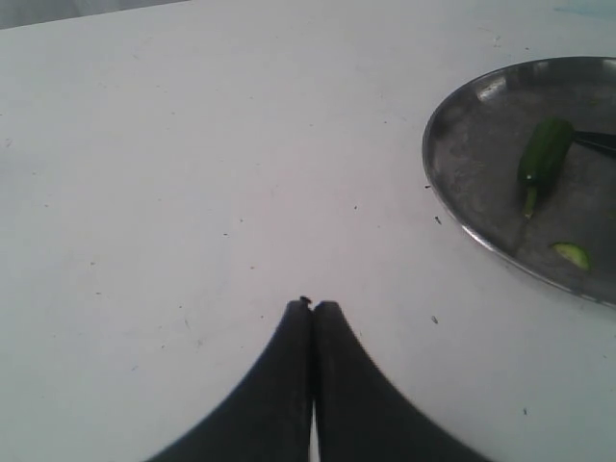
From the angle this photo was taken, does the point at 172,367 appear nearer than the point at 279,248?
Yes

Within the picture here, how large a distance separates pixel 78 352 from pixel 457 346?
0.201 metres

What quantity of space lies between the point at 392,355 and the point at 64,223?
244 millimetres

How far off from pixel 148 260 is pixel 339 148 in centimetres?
16.6

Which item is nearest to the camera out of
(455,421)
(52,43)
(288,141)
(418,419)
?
(418,419)

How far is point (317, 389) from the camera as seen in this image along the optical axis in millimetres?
92

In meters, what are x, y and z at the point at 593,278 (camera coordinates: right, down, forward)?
(0.155, 0.037, 0.259)

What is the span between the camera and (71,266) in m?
0.307

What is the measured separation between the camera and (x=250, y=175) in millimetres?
358

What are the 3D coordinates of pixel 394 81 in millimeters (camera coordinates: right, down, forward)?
(82, -119, 443)

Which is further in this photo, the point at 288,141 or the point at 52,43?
the point at 52,43

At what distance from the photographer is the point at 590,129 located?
350mm

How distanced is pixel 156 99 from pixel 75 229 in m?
0.176

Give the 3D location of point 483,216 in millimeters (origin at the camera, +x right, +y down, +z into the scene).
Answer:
(112, 4, 299)

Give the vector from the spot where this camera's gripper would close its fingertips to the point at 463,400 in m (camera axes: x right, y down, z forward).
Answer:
(0.071, 0.056, 0.101)

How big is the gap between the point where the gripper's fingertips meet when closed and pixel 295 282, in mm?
160

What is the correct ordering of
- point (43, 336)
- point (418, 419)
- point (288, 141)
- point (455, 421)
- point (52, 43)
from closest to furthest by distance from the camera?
point (418, 419) → point (455, 421) → point (43, 336) → point (288, 141) → point (52, 43)

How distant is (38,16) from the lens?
0.703m

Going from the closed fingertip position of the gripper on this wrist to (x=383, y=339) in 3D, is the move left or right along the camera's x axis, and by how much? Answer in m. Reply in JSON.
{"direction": "right", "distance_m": 0.038}

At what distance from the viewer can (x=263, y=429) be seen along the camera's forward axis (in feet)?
0.216

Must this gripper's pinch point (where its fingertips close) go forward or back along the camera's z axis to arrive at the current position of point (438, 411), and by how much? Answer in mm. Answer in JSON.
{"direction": "forward", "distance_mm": 98}

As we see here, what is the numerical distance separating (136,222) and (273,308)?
0.127 metres

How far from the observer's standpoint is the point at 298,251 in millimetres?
297

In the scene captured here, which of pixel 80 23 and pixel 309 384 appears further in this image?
pixel 80 23

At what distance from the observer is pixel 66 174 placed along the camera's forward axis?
15.02 inches

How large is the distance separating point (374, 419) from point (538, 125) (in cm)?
32.4

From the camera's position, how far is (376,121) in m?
0.397
